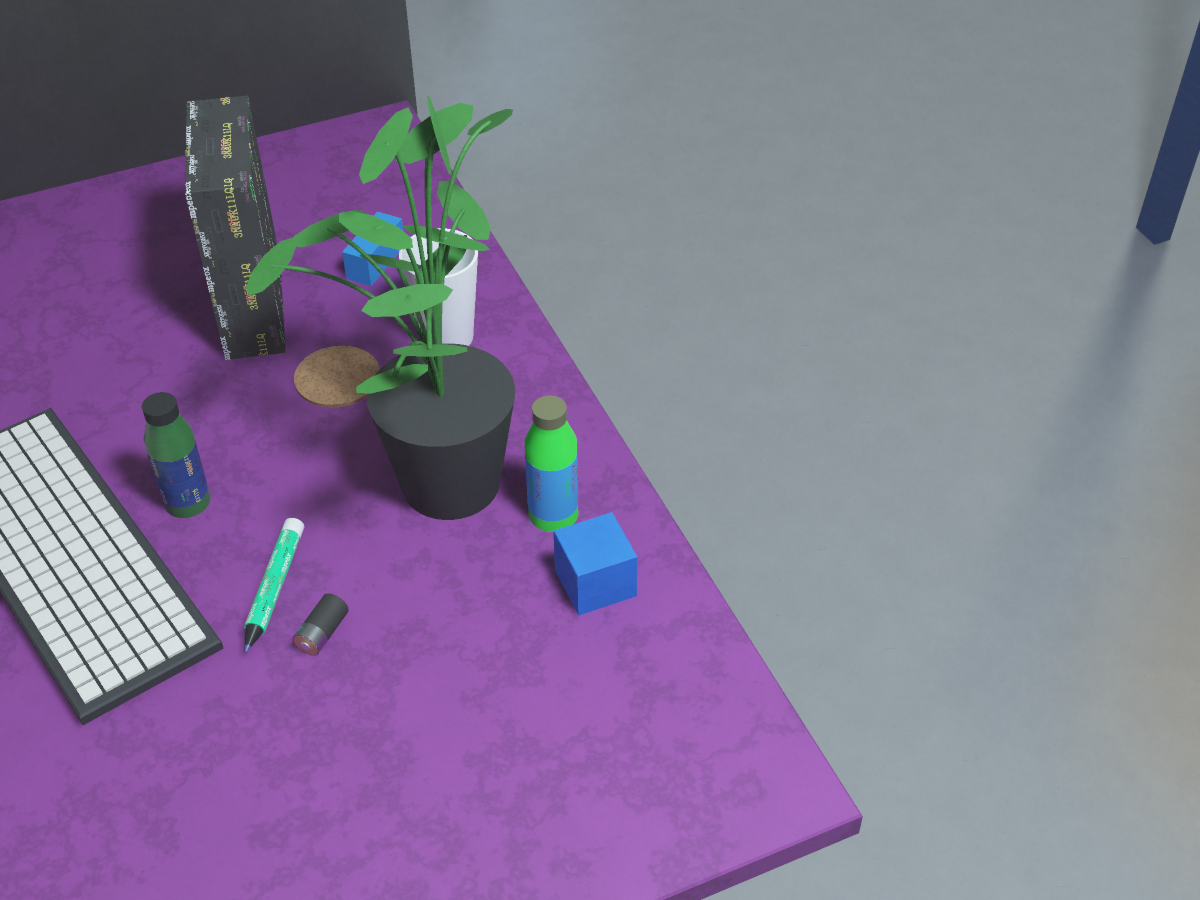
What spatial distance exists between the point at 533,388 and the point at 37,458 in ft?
1.576

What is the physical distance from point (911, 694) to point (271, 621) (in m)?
1.010

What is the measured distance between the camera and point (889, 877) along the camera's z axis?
6.191 feet

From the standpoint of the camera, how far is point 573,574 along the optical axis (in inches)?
52.78

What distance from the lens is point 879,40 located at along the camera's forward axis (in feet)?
10.419

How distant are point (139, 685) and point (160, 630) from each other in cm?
5.5

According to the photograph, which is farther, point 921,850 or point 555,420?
point 921,850

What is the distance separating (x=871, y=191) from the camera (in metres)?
2.827

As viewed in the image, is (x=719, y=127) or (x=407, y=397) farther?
(x=719, y=127)

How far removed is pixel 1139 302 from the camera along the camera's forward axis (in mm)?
2614

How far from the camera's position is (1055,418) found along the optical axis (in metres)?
2.426

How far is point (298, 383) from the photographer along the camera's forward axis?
1568 mm

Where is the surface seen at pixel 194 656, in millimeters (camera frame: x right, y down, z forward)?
(-345, 176, 1326)

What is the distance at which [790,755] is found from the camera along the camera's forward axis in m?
1.270

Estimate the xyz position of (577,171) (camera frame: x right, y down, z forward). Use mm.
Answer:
(-41, -513, 2872)

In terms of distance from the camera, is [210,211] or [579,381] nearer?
[210,211]

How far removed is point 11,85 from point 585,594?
88.7cm
